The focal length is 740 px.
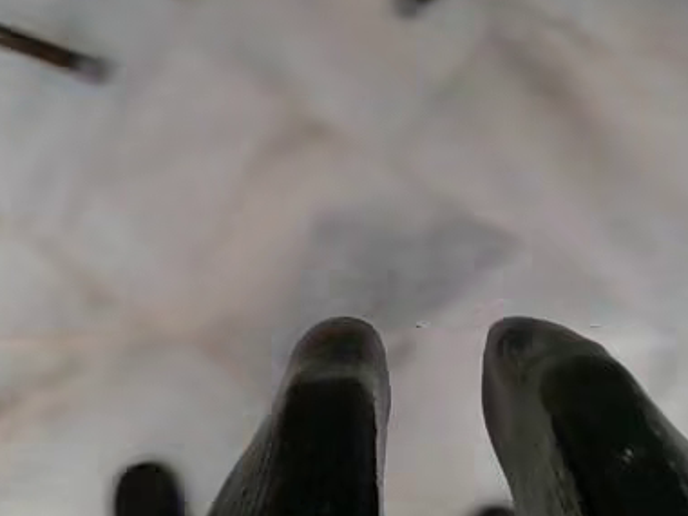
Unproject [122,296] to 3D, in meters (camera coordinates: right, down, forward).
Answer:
(-0.220, 0.039, 0.728)

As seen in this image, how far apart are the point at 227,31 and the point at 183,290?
11.71 inches

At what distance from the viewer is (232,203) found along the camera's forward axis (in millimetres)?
746

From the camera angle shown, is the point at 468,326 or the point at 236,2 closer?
the point at 468,326

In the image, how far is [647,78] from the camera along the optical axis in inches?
30.06

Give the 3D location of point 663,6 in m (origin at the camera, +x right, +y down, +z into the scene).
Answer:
(0.346, -0.272, 0.795)

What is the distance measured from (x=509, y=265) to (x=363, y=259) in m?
0.137

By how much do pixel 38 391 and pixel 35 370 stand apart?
0.075 ft

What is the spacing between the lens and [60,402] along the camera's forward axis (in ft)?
2.308

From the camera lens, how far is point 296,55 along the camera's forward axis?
79.7 cm

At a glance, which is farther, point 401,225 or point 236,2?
point 236,2

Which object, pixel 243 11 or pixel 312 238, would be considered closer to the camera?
pixel 312 238

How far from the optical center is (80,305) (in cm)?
73.3

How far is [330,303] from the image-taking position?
27.15 inches

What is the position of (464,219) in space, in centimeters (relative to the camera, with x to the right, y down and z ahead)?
(11.4, -3.5, 69.5)

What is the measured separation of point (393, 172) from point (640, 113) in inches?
10.35

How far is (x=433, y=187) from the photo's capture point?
2.335ft

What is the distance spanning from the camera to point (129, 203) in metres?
0.765

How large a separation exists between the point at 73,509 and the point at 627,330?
535 mm

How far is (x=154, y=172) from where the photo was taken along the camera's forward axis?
0.774 m

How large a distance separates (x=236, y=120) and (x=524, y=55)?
0.308 meters
